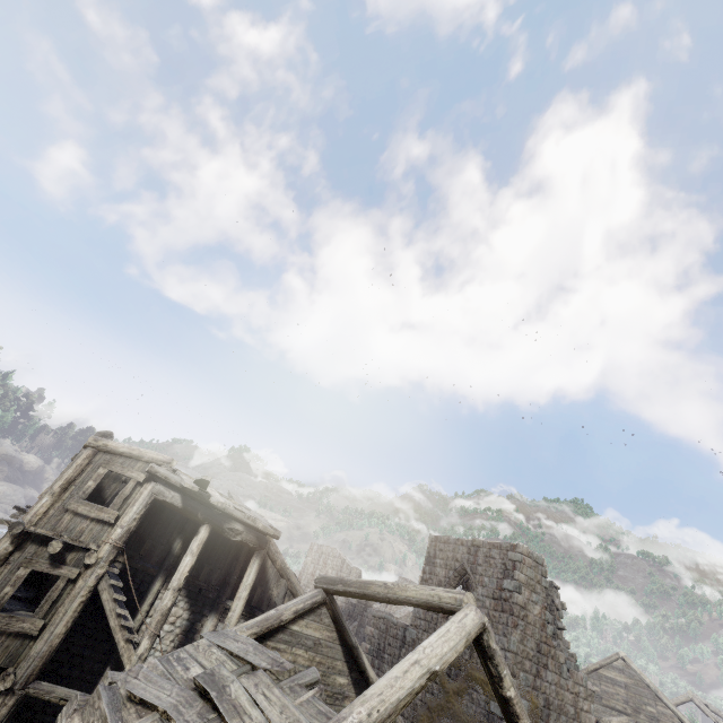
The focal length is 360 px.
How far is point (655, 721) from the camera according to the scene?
2019cm

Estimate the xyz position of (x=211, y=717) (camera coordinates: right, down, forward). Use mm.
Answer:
(-2177, 5184, 5258)

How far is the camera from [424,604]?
7496mm

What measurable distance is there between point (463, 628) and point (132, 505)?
10.2m

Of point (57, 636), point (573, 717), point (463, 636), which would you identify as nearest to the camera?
point (463, 636)

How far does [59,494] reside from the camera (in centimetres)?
1030

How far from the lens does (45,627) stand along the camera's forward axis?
31.1ft

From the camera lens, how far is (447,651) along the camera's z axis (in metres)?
5.82

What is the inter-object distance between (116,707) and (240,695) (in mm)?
2049

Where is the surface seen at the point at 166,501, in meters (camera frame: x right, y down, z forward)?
(-6.30, 4.51, 11.68)

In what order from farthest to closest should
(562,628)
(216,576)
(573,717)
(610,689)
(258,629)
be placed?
(610,689) → (562,628) → (573,717) → (216,576) → (258,629)

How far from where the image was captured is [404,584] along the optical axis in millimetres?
8180

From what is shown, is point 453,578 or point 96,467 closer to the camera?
point 96,467

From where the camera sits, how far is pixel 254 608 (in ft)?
46.6

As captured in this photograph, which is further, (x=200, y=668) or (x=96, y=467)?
(x=96, y=467)

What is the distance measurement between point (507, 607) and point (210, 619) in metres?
12.0

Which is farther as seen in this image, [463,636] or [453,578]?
[453,578]

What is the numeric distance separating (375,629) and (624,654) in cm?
1606

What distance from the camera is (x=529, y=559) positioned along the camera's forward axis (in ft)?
53.9

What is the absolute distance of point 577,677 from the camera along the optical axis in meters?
15.9

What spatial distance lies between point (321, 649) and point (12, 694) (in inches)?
289

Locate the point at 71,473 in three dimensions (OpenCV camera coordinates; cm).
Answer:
(-847, 329, 1057)

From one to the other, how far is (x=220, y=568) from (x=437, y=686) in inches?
427
